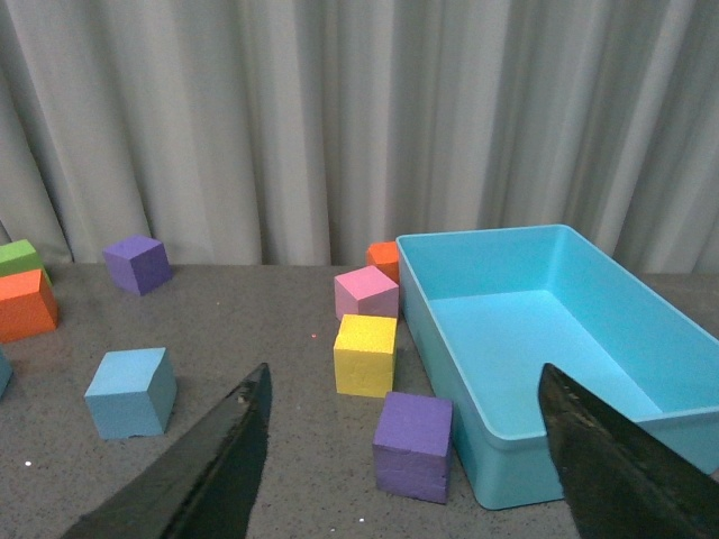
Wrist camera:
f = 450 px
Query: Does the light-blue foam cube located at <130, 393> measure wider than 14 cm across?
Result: No.
